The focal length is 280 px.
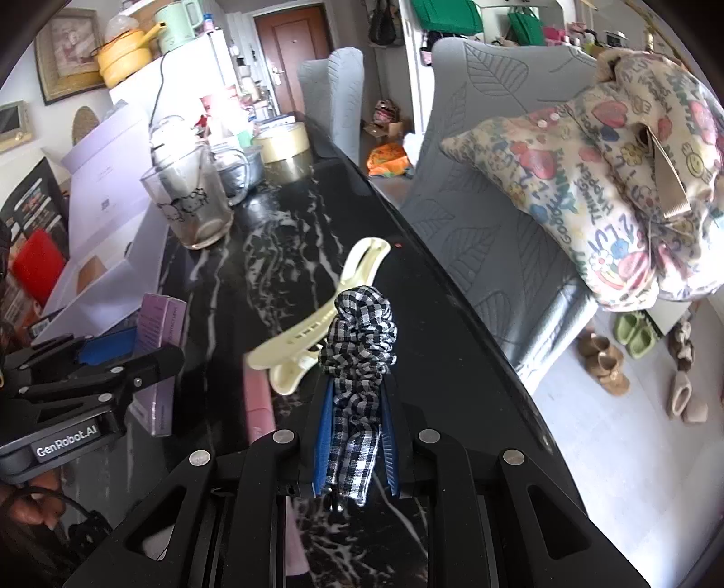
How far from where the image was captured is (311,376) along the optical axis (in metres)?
0.16

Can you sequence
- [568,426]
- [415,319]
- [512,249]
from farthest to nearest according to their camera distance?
[568,426] > [512,249] > [415,319]

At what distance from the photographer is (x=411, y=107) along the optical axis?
62.56 inches

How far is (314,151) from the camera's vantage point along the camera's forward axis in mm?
438

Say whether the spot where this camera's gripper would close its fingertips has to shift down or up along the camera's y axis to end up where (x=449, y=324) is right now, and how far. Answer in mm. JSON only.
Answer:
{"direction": "up", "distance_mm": 26}

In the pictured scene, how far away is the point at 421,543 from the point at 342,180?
36.4 centimetres

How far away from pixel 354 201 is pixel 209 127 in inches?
16.84

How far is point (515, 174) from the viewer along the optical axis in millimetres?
190

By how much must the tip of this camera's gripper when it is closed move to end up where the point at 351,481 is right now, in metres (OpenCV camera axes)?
(-0.003, 0.031, -0.035)

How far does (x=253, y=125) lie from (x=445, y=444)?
0.59 meters

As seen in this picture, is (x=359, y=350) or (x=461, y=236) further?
(x=461, y=236)

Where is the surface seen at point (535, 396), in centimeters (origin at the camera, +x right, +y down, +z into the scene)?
(61.4, 30.1, 77.8)

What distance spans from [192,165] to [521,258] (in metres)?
0.37

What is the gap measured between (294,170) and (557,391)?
102.6 cm

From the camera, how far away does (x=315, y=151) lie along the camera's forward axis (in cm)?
43.4

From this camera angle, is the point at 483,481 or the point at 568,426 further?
the point at 568,426

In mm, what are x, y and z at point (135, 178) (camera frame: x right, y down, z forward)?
(-378, -225, 328)

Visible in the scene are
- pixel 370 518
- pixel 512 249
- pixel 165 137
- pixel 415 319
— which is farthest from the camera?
pixel 165 137

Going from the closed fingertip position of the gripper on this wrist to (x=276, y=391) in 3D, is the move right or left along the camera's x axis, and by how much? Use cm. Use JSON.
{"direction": "left", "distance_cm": 4.9}

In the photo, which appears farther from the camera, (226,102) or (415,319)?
(226,102)

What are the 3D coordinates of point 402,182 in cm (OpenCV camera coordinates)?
(32.3, -86.8, 175.4)

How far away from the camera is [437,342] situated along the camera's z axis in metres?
0.17

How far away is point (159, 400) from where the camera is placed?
0.440 feet

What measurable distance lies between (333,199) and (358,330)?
226 millimetres

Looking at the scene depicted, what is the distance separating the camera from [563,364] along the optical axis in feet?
2.69

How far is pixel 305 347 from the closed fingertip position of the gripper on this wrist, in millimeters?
37

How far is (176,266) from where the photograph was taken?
0.27 metres
